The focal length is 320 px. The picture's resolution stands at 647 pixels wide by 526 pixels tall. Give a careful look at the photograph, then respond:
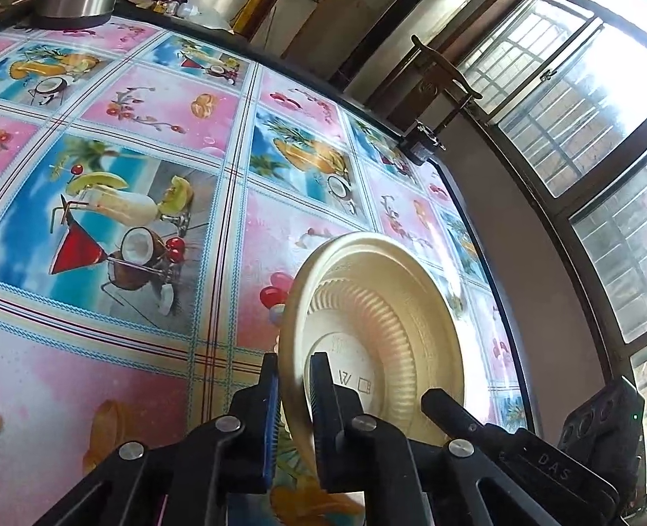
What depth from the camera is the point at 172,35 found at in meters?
0.32

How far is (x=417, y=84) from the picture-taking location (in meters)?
1.36

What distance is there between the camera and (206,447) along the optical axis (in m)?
0.06

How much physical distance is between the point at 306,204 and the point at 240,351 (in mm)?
141

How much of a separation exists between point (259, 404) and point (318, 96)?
0.47m

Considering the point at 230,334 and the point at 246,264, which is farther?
the point at 246,264

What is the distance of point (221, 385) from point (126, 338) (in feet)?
0.17

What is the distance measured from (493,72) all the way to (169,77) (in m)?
2.06

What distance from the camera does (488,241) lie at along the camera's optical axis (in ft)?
3.89

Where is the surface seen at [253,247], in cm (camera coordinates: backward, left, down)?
(-19.8, 4.5, -1.0)

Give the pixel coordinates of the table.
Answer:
(68, 364)

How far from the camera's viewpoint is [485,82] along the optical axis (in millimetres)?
1592

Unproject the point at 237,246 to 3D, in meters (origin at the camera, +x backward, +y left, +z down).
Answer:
(-0.190, 0.053, -0.010)

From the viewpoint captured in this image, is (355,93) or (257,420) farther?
(355,93)

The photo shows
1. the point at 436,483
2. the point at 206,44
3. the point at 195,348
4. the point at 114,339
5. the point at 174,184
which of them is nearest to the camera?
the point at 436,483

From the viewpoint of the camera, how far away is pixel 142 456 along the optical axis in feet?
0.18

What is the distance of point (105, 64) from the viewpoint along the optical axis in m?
0.21

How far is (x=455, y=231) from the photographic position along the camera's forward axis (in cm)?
44.9
